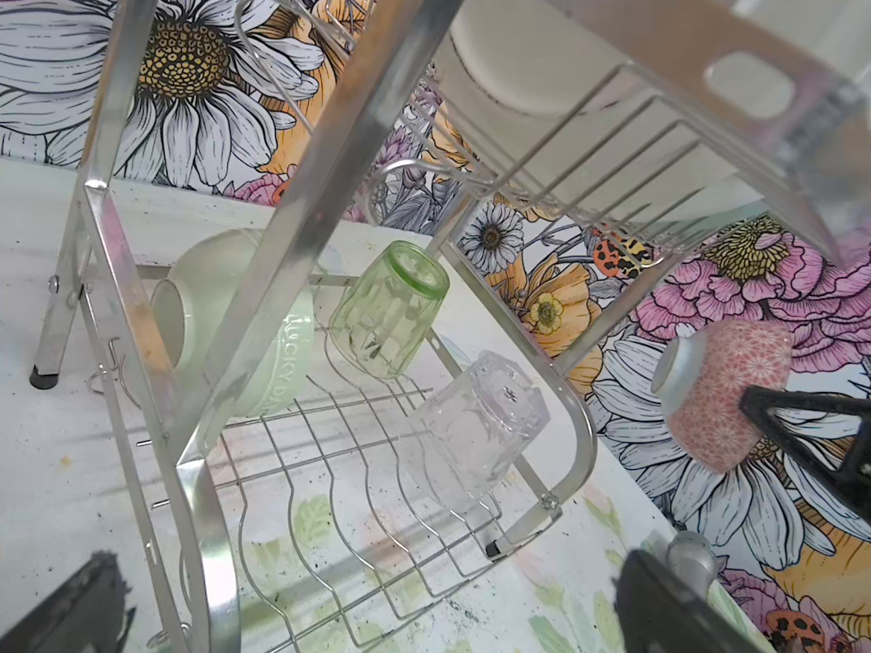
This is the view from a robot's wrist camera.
What's the approach distance from the fingertips to the dish rack at pixel 379,554, in cm? Number only.
19.7

The dish rack at pixel 379,554, left or right of the fingertips, and how much, in cm? Number only. Use signs: + is left.
-0.8

How far apart are the fingertips and the green tumbler at pixel 384,316, in cm? Number only.
32.8

